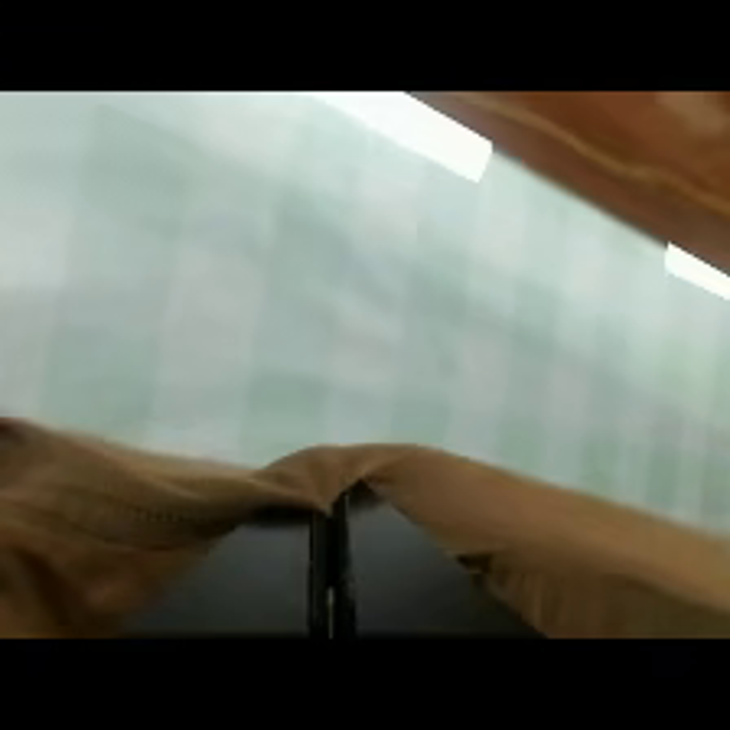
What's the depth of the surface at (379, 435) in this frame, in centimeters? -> 35 cm
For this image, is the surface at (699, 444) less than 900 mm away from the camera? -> yep
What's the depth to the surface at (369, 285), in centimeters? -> 35 cm
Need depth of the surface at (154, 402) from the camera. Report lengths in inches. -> 11 in
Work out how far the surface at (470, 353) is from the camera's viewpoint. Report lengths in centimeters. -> 39 cm
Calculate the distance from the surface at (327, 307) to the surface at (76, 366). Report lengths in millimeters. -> 111 mm
